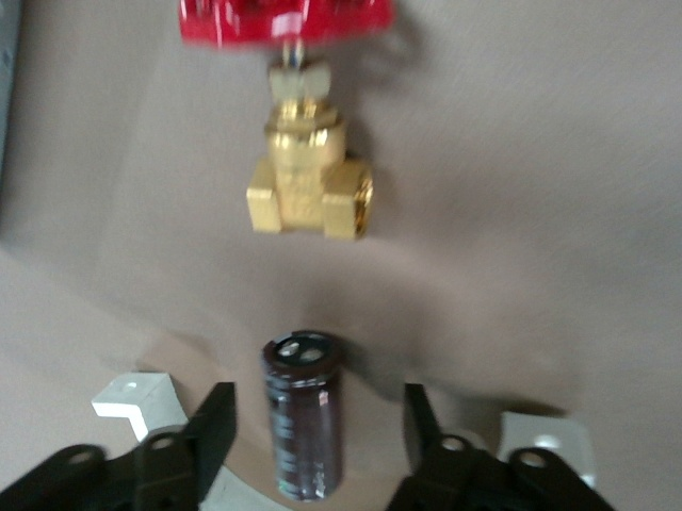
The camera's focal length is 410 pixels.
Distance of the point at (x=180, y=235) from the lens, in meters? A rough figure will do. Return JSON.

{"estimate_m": 0.17}

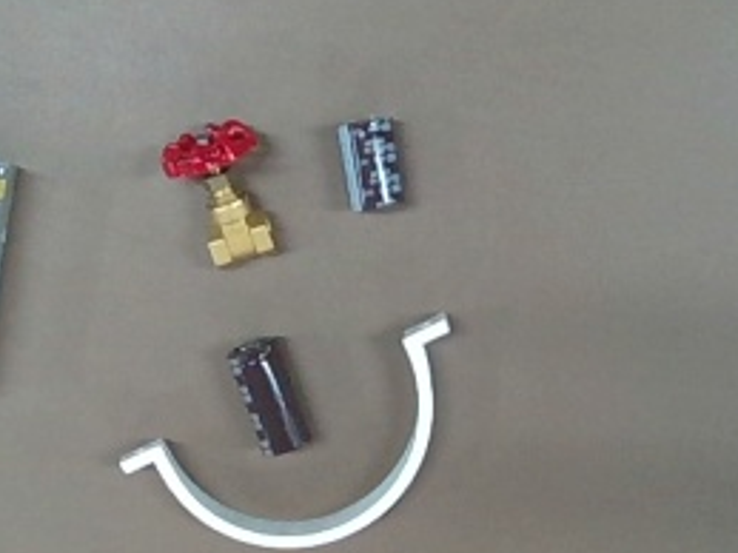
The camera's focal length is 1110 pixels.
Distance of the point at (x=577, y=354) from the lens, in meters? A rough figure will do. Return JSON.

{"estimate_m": 0.63}

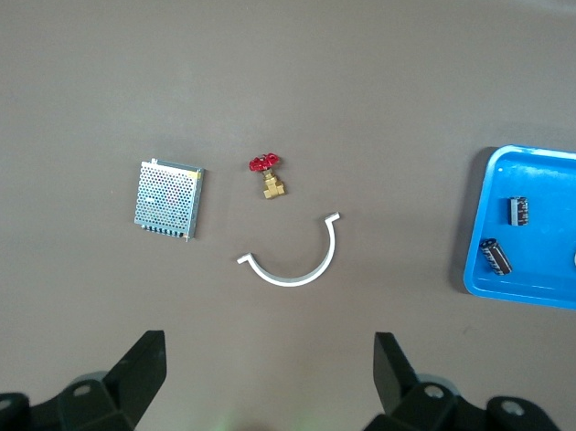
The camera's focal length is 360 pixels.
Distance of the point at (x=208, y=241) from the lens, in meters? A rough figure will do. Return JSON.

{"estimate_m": 0.66}

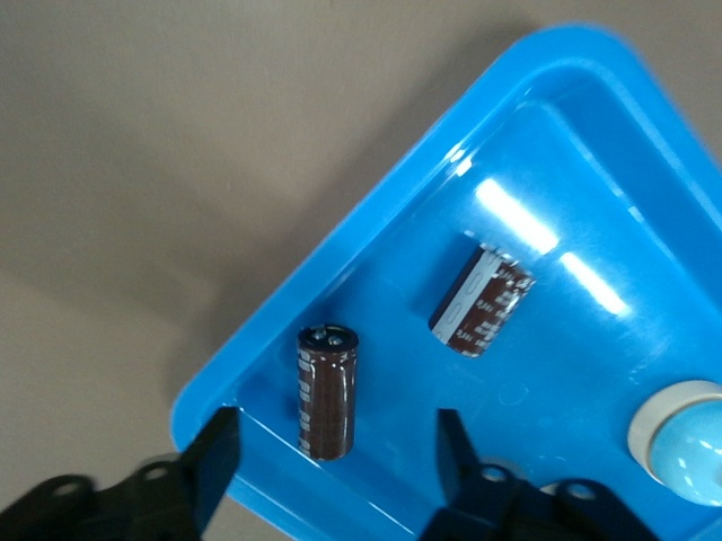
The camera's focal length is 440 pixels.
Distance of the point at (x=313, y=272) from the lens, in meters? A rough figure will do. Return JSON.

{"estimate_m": 0.18}

